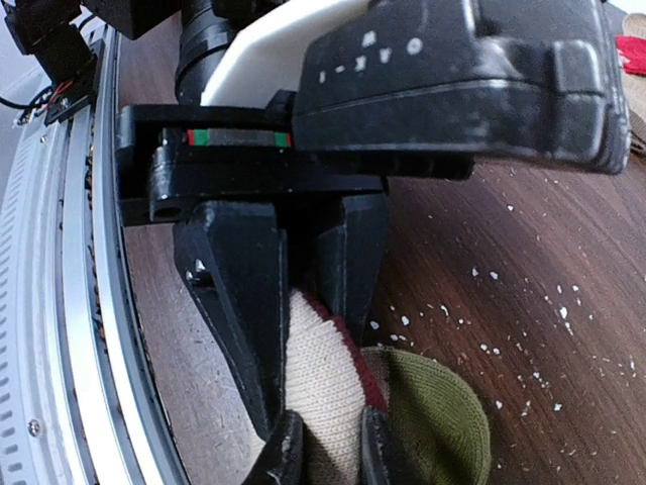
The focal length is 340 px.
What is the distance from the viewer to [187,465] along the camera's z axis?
0.118m

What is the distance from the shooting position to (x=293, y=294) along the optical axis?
0.097m

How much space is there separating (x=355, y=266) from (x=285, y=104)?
0.172 feet

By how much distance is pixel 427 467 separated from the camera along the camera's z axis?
0.339 feet

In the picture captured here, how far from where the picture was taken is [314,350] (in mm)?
89

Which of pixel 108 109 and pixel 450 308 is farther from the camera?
pixel 108 109

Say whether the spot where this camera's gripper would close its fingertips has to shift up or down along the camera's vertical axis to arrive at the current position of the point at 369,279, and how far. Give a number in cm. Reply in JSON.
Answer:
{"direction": "up", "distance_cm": 4.2}

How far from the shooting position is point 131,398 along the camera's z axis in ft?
0.442

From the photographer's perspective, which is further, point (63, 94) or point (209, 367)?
point (63, 94)

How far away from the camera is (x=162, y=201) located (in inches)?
2.92

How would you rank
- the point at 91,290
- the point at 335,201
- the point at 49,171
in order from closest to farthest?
1. the point at 335,201
2. the point at 91,290
3. the point at 49,171

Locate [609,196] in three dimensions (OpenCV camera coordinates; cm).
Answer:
(17.2, -2.6, 15.9)

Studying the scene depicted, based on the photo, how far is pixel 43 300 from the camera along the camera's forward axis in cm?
16.5

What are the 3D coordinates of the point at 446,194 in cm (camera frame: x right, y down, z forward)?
(6.3, -2.4, 17.2)

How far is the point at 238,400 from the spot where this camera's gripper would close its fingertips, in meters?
0.058

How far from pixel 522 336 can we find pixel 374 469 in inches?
4.02

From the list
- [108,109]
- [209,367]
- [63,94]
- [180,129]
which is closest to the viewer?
[180,129]

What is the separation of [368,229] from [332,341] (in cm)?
3.5

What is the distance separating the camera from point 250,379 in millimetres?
92

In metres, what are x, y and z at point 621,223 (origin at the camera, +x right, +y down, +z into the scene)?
(0.172, -0.009, 0.150)

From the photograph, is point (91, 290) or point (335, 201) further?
point (91, 290)

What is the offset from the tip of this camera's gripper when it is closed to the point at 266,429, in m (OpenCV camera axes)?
(-0.020, 0.004, 0.002)

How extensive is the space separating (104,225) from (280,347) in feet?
0.557

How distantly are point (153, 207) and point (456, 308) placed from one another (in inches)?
4.92

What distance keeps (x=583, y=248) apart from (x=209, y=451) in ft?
0.677

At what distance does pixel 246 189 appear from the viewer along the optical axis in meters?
0.084

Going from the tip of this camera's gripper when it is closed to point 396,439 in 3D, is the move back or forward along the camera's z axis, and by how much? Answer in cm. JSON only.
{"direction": "back", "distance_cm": 2.0}
